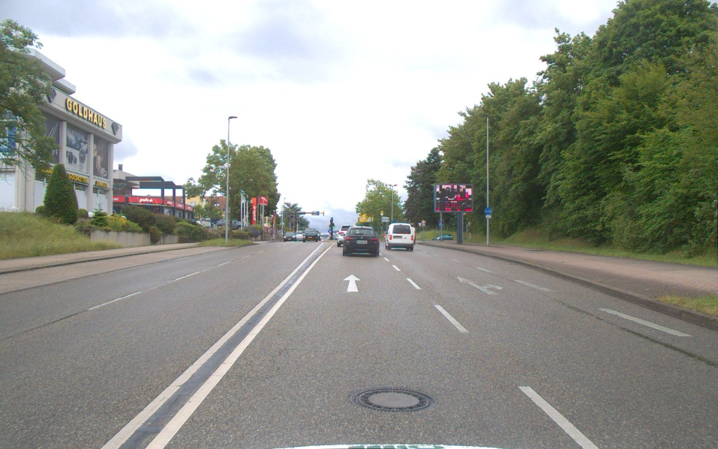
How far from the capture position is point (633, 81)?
108 feet

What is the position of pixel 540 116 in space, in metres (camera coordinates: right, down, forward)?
(14.03, -7.98, 48.28)

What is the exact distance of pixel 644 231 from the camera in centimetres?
3056

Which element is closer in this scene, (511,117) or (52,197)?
(52,197)

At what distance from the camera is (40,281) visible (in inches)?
683

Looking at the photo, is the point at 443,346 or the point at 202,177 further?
the point at 202,177

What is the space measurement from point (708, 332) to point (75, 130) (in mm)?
49479

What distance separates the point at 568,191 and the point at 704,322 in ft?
93.8

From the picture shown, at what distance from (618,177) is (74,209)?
3311 cm

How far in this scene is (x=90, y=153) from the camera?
51.3 meters

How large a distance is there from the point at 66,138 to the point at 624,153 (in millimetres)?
39927

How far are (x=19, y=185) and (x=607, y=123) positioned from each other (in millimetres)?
37218

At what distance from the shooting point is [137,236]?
1824 inches

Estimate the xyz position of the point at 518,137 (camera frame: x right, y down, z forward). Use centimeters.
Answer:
(1208, -623, 4743)

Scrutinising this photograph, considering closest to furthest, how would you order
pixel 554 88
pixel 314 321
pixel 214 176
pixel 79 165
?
pixel 314 321 < pixel 554 88 < pixel 79 165 < pixel 214 176

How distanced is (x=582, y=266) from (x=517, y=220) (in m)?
38.3

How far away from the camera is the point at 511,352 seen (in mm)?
7584

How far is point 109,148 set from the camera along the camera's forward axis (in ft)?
184

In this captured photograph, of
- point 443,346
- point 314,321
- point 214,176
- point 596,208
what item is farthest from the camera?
point 214,176

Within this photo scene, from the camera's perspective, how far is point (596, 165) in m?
36.3

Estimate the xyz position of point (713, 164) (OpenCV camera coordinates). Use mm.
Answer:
(13858, -2144, 24004)

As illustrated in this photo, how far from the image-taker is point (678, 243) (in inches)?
1122
